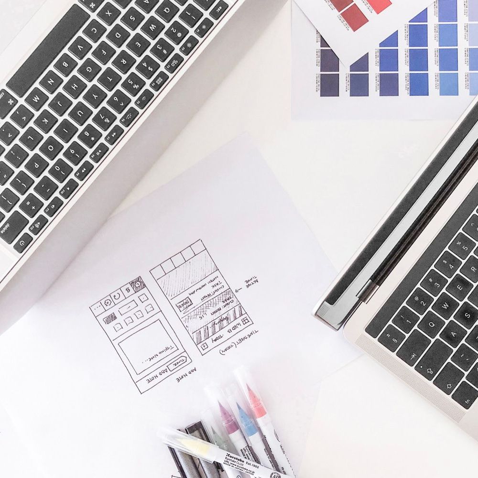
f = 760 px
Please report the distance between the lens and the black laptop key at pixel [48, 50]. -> 0.640 meters.
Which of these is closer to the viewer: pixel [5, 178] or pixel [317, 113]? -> Pixel [5, 178].
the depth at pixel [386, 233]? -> 0.717 meters.
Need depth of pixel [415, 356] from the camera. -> 0.698 meters.
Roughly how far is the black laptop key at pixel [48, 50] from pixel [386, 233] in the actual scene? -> 0.346 meters.
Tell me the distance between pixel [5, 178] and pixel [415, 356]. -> 0.398 meters.
